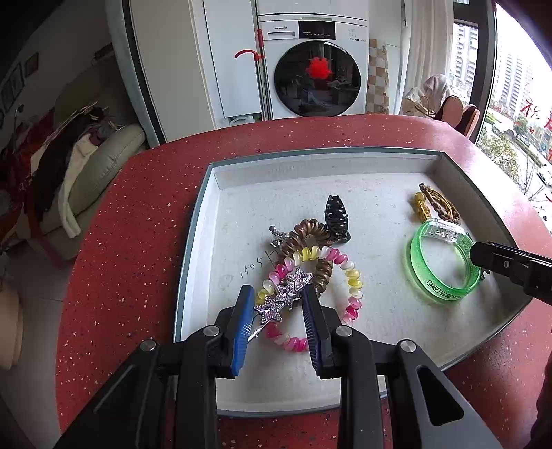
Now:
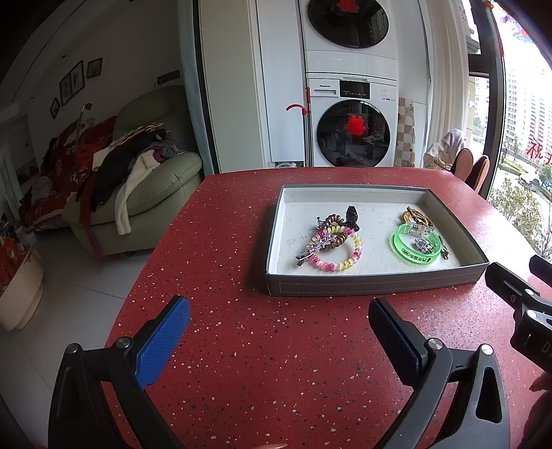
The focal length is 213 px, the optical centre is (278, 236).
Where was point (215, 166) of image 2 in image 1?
[159, 133]
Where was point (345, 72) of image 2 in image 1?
[305, 12]
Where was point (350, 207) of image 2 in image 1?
[332, 198]
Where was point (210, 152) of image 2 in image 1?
[151, 119]
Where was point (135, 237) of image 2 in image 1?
[86, 235]
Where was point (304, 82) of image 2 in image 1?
[255, 24]
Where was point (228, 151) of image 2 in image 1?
[171, 114]
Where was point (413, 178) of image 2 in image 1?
[406, 130]
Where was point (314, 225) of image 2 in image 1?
[267, 237]
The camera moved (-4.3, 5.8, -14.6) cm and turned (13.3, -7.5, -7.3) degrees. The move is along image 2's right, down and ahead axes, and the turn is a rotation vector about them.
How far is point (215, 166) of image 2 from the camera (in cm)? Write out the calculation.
Same point in image 1: (159, 133)
Lens distortion: too large to triangulate
Depth by eye ≈ 114.2 cm
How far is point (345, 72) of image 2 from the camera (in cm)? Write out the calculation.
Same point in image 1: (305, 12)
Lens distortion: too large to triangulate
Depth by eye ≈ 94.8 cm
